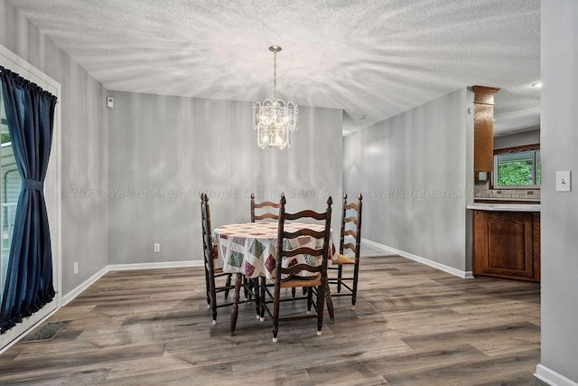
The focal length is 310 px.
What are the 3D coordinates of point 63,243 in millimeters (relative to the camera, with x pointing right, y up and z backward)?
(-2180, -489, -3045)

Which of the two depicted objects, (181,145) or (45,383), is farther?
(181,145)

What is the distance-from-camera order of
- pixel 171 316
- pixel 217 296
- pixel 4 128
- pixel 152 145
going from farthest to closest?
pixel 152 145
pixel 217 296
pixel 171 316
pixel 4 128

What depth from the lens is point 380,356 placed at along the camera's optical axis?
2125 mm

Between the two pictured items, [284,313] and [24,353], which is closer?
[24,353]

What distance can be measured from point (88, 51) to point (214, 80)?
131 centimetres

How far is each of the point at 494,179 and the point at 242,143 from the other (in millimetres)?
5375

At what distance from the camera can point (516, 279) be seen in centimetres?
393

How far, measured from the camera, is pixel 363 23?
8.36 ft

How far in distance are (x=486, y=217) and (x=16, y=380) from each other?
4.77m

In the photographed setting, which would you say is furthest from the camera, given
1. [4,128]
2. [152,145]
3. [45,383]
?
[152,145]

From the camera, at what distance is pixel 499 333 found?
249cm

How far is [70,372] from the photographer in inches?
75.3

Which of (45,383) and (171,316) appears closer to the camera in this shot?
(45,383)

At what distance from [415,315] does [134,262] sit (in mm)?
3704

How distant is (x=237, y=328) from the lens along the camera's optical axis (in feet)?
8.33

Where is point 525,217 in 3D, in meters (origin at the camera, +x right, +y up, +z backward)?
(2.87, -0.30, -3.83)

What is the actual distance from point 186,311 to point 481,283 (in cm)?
344

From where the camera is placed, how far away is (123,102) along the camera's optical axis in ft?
14.4

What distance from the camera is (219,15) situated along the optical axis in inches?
96.2

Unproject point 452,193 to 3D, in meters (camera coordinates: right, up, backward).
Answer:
(2.26, -0.01, -4.34)

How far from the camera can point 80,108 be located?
345cm

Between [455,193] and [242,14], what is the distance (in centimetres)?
350
